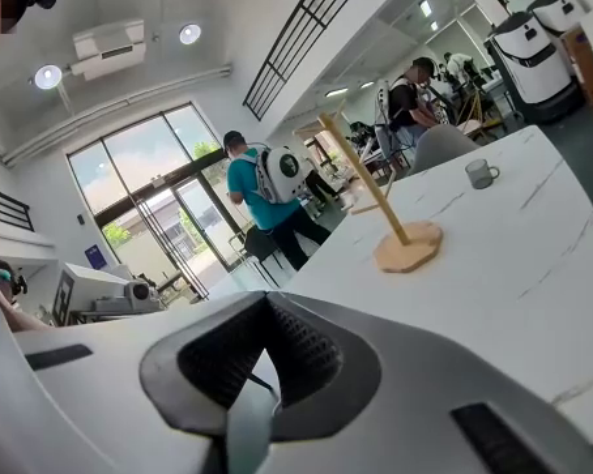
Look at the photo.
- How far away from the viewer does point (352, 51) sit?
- ~2.746 meters.
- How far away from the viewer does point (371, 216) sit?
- ~0.668 meters.
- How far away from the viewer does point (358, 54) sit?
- ~2.935 meters.
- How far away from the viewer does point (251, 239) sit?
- ~2.220 meters.
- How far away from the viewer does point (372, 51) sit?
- ~3.037 meters.
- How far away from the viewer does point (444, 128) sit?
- ~0.886 meters.
